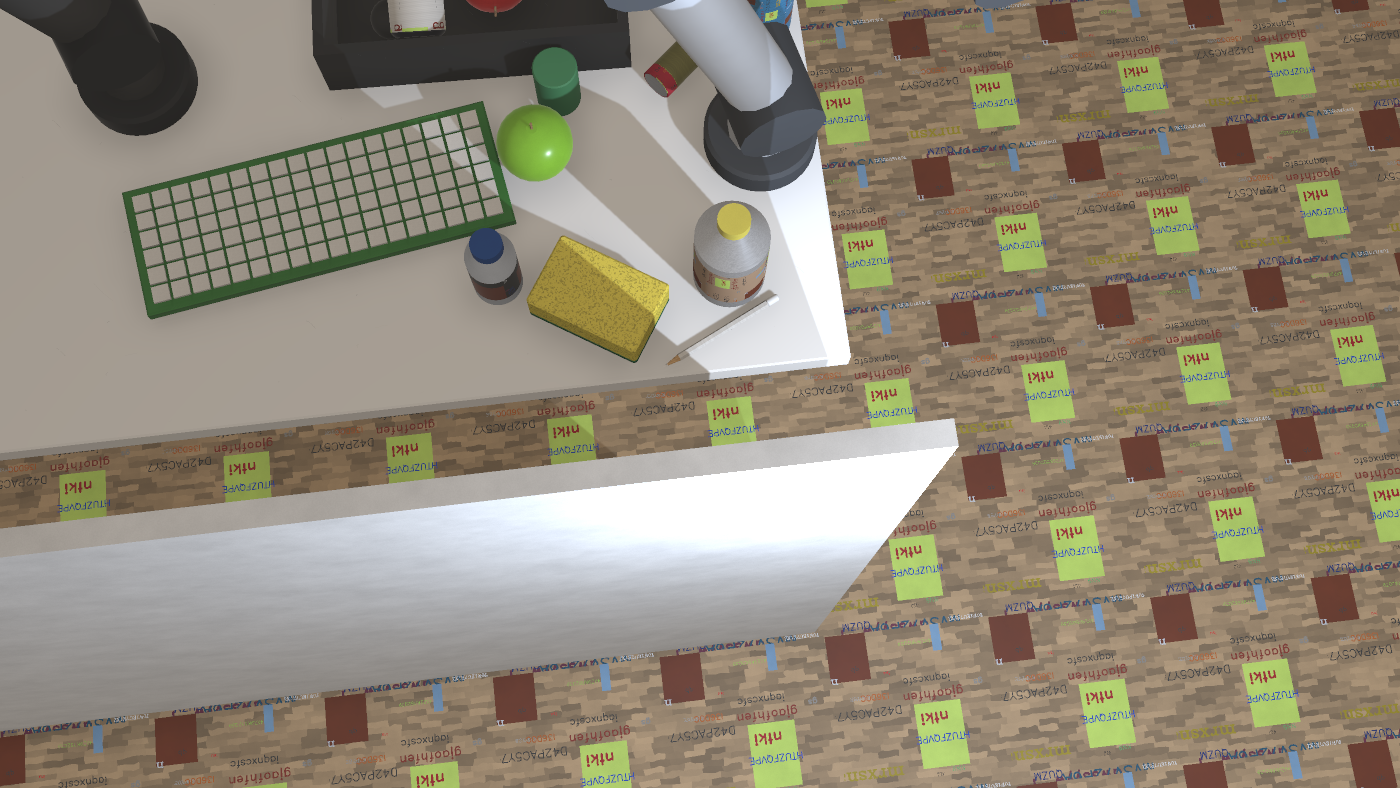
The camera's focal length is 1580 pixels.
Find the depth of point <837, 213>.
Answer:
2.4 m
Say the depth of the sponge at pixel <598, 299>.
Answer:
1.5 m
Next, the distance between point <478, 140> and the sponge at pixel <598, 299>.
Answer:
0.2 m
